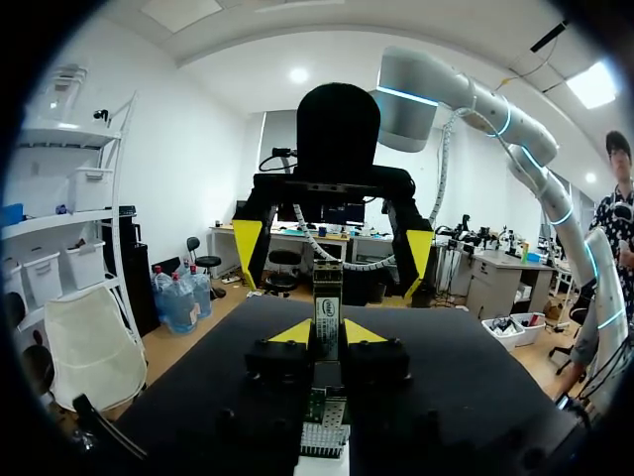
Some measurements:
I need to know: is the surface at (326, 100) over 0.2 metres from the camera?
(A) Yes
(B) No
(B)

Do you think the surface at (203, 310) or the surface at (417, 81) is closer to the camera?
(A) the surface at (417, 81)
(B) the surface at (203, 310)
(A)

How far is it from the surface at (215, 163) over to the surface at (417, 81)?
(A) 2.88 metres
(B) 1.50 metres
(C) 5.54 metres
(A)

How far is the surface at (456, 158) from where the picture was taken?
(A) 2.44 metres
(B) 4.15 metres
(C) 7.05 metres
(A)

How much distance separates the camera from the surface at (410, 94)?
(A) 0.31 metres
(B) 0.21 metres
(B)

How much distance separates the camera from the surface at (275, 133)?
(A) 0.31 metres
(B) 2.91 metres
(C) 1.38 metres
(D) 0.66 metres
(B)

